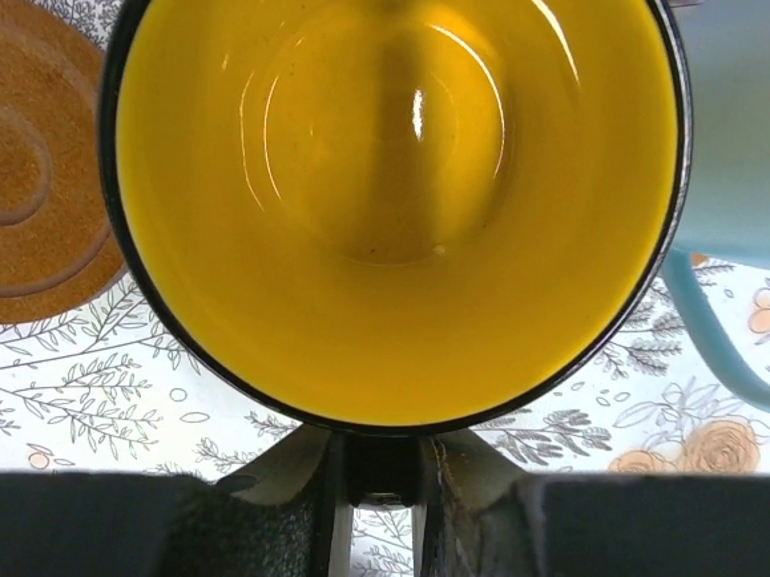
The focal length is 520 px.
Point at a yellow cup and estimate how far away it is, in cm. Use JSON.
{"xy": [395, 210], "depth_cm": 14.5}
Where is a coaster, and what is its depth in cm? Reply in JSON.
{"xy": [37, 251], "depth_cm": 18.0}
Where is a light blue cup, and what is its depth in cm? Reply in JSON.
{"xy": [746, 44], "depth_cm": 10.9}
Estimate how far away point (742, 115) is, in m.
0.11
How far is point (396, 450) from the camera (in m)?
0.11
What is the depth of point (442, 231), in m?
0.14
